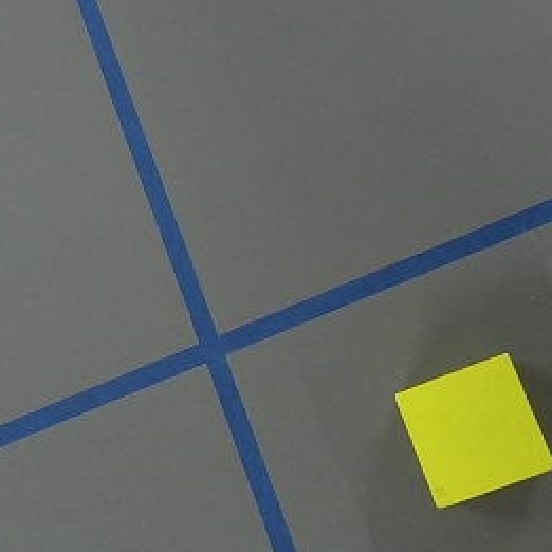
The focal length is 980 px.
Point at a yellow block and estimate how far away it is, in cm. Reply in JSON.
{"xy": [472, 424], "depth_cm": 40.2}
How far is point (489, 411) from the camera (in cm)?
40.2
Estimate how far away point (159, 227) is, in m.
0.495
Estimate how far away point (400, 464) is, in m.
0.452
